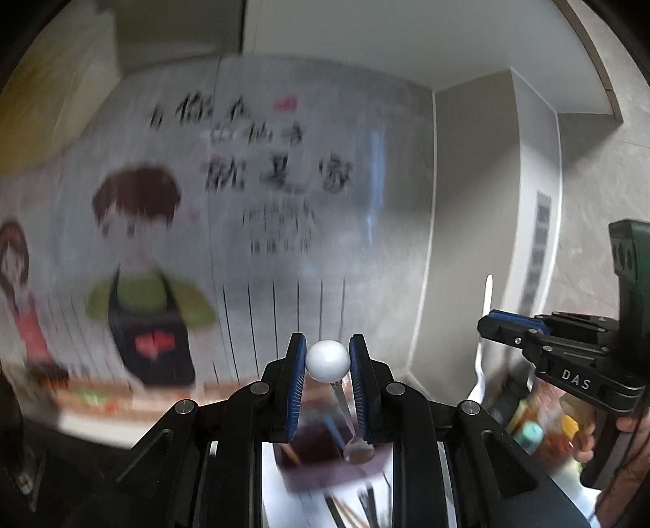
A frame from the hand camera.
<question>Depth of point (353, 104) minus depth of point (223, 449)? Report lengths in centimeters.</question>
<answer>29.1</answer>
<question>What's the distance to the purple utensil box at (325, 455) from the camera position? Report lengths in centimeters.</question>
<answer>31.8</answer>
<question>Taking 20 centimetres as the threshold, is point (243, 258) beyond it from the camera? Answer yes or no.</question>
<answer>yes</answer>
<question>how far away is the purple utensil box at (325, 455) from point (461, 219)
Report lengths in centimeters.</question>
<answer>45.4</answer>
